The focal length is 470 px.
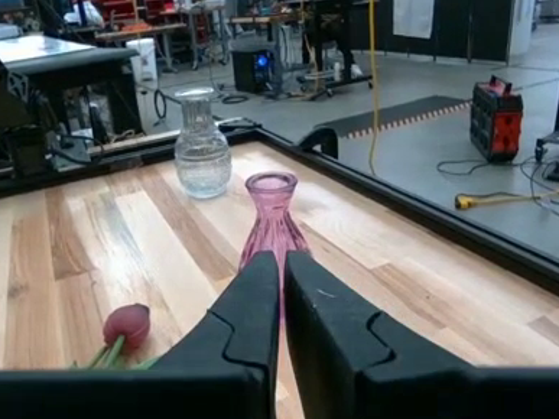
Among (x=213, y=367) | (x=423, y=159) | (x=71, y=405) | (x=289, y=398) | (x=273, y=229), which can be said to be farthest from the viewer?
(x=423, y=159)

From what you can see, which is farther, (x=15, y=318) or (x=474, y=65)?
(x=474, y=65)

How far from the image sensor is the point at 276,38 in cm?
523.3

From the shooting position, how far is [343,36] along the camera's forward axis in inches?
203.52

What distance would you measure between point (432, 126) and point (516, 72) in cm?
207.2

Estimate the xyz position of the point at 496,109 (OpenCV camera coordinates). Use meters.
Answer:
(1.296, -0.607, 2.918)

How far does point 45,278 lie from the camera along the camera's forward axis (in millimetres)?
447

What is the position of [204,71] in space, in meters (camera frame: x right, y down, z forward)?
(-0.956, -1.746, 5.809)

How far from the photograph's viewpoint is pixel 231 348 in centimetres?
6.3

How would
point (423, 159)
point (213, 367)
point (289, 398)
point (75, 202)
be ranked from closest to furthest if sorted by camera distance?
point (213, 367) < point (289, 398) < point (75, 202) < point (423, 159)

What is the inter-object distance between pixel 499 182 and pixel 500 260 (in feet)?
8.50

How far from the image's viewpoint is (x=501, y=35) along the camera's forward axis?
5660 mm

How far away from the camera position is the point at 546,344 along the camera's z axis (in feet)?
1.10

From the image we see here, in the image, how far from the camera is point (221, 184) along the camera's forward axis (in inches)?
23.80

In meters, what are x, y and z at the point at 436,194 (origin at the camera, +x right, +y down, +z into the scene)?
(0.866, -0.087, 2.687)

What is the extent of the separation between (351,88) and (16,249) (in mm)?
5190

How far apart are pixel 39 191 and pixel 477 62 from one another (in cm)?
632.4

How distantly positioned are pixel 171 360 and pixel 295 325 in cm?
3.5

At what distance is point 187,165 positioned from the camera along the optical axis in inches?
23.08

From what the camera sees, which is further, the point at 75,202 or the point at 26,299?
the point at 75,202

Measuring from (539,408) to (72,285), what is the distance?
17.93 inches

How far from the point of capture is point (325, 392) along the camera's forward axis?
0.242 feet

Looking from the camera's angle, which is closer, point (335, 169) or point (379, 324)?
point (379, 324)
